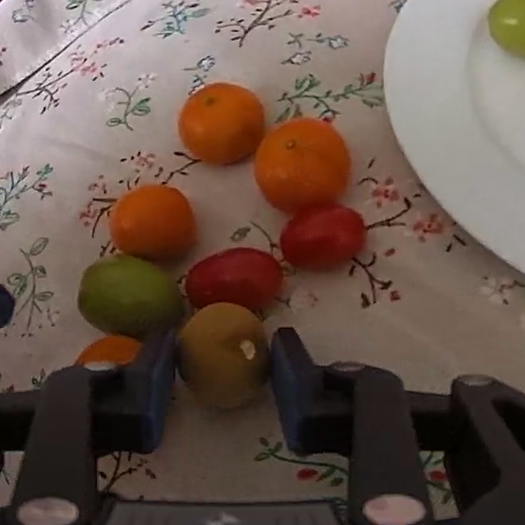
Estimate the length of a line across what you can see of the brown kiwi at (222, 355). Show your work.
Physical span ≈ 2.7 cm
Edges: (220, 302), (226, 411)
Apparent span = √((226 − 220)² + (411 − 302)²) = 109 px
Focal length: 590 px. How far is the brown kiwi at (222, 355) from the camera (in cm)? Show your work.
Depth = focal length × physical span / apparent span = 590 × 2.7 / 109 = 14.6 cm
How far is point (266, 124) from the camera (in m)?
0.23
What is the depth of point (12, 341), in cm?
21.9
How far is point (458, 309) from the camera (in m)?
0.16
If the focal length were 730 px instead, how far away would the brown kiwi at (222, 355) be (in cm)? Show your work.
Depth = focal length × physical span / apparent span = 730 × 2.7 / 109 = 18.1 cm
